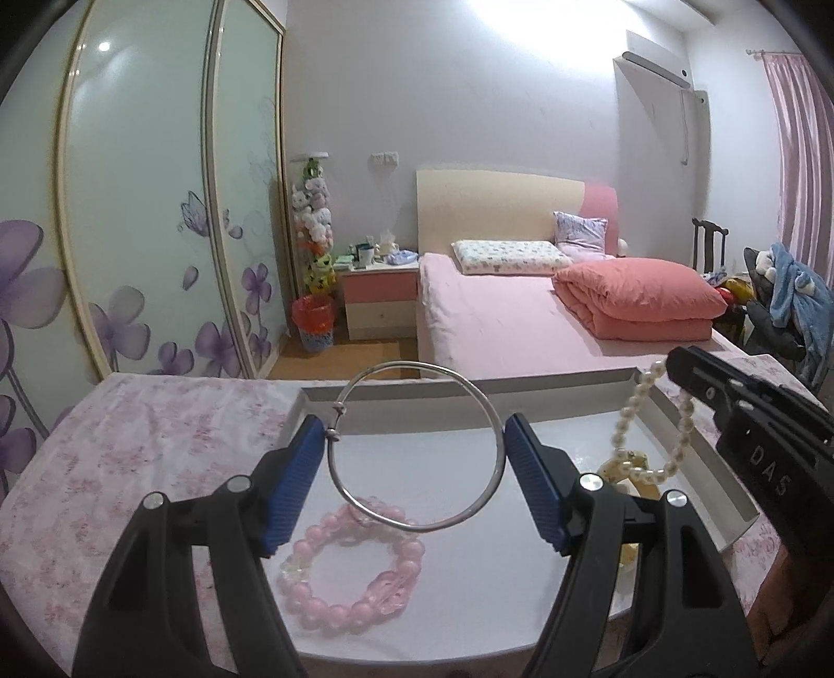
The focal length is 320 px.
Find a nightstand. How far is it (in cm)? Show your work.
Position in the image: (380, 295)
Edge pixels: (378, 263), (382, 338)
Apparent size = sqrt((382 - 378)**2 + (338 - 263)**2) = 75 px
Real size ~ 46.1 cm
Distance = focal length * real size / apparent size = 320 * 46.1 / 75 = 196.7 cm
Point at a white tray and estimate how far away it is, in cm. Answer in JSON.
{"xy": [415, 446], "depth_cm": 24.5}
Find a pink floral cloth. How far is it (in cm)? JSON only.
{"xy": [221, 418], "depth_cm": 27.0}
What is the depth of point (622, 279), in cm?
99.3
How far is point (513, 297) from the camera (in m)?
1.388
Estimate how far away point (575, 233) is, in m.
1.858
